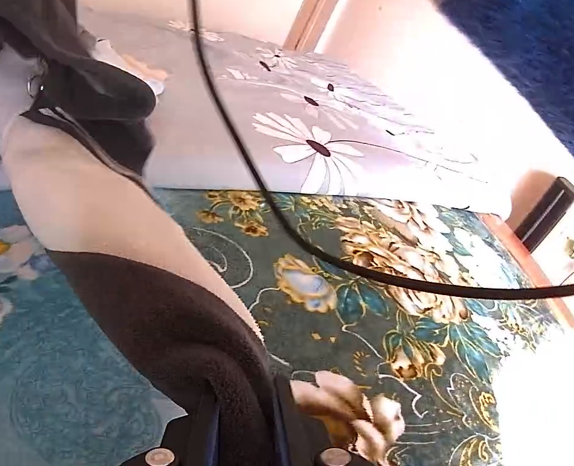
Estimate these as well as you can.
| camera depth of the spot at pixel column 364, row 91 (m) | 1.304 |
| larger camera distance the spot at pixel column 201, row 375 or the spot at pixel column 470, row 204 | spot at pixel column 470, row 204 |
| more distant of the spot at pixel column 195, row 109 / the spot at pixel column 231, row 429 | spot at pixel column 195, row 109 |
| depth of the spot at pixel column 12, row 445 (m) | 0.178 |
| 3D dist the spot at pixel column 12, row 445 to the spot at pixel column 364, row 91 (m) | 1.410 |
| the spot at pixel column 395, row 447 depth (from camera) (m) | 0.314 |
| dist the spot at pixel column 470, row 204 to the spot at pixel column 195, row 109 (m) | 0.709 |
